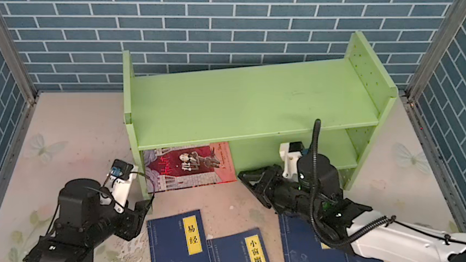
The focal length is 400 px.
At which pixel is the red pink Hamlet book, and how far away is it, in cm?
(176, 167), 90.8 cm
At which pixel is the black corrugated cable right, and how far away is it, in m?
(343, 239), 0.658 m
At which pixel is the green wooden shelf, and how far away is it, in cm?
(252, 108), 83.7 cm
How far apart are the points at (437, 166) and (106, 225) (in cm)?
94.0
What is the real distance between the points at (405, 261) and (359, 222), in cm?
9.9
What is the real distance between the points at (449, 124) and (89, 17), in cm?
103.0
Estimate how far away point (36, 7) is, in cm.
106.2
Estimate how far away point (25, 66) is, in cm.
120.9
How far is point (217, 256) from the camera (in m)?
0.901
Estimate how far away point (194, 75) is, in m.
0.895
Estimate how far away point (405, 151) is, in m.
1.113
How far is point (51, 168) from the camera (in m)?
1.101
